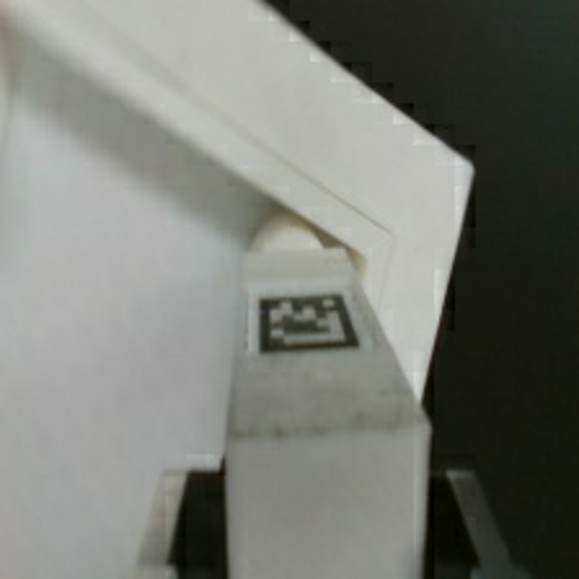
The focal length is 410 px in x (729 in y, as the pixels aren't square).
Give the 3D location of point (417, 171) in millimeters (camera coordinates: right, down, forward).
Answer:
(40, -21, 133)

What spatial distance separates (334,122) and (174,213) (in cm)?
6.2

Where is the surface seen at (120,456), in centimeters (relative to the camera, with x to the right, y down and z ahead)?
(-6.7, 3.7, 15.7)

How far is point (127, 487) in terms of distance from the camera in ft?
0.522

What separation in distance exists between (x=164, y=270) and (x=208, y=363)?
0.084 ft

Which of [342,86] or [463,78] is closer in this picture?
[342,86]

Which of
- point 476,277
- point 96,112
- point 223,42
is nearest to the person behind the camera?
point 223,42

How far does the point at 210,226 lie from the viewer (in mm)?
151

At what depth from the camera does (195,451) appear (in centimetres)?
16.1

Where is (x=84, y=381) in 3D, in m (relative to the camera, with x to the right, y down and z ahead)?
(-0.078, 0.020, 0.152)

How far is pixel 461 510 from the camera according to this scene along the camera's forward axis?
0.248 ft

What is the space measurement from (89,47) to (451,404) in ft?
0.502

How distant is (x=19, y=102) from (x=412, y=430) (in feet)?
0.467

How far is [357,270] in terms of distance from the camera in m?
0.135

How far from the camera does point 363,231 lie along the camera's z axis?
5.21 inches

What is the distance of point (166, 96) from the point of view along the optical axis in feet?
0.392

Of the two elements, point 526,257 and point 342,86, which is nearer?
point 342,86

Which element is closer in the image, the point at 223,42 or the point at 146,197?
the point at 223,42

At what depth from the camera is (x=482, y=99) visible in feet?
0.529

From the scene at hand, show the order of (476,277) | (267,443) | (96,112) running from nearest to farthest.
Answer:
(267,443) → (96,112) → (476,277)

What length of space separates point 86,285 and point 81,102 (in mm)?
36

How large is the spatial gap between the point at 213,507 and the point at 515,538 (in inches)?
6.49

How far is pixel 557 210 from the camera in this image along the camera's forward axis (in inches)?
6.71
